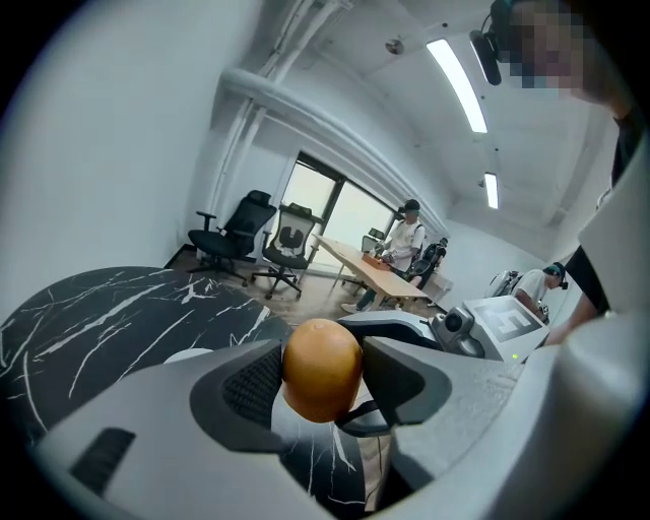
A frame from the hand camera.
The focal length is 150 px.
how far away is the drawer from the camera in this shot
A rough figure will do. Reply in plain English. This photo doesn't show any drawer.
